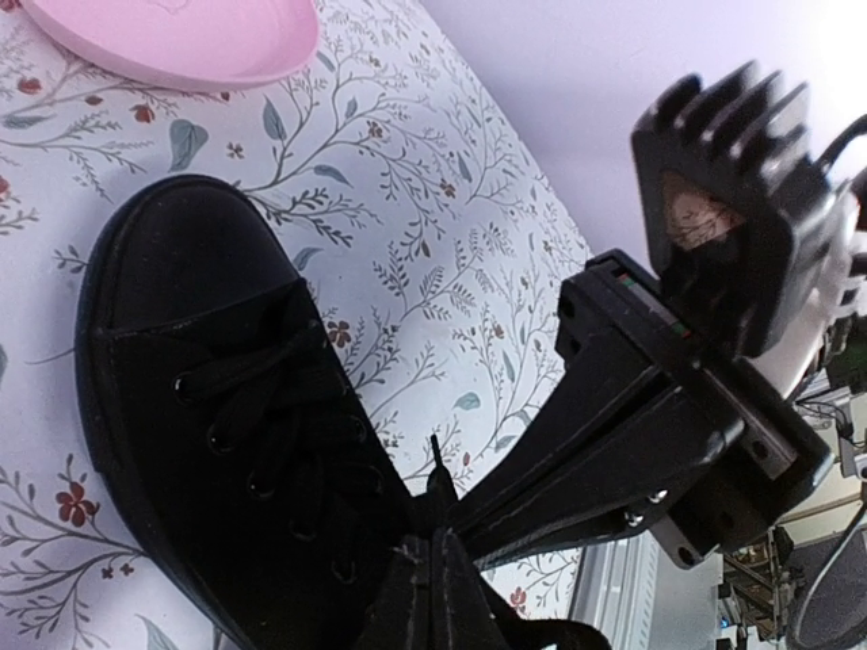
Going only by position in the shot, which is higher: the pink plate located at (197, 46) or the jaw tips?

the pink plate located at (197, 46)

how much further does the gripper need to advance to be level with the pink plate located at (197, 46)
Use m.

approx. 0.173 metres

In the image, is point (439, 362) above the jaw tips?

yes

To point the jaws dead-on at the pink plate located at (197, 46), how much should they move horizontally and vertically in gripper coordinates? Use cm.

12.3 centimetres left and 13.3 centimetres up

